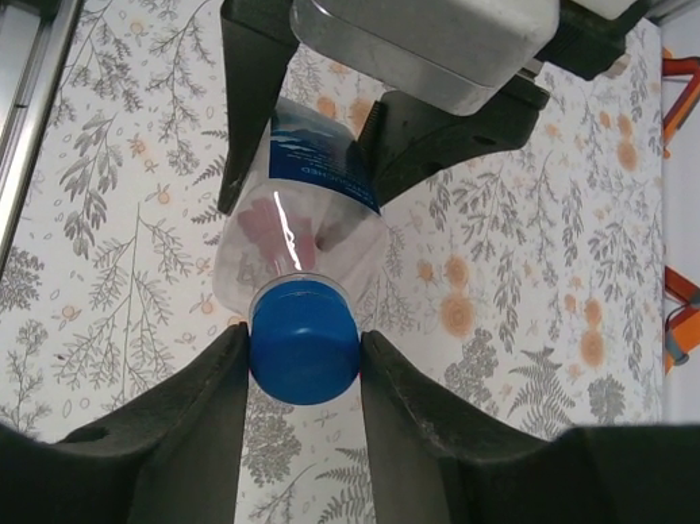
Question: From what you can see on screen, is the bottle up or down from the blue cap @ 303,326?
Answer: up

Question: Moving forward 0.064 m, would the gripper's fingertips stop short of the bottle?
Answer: no

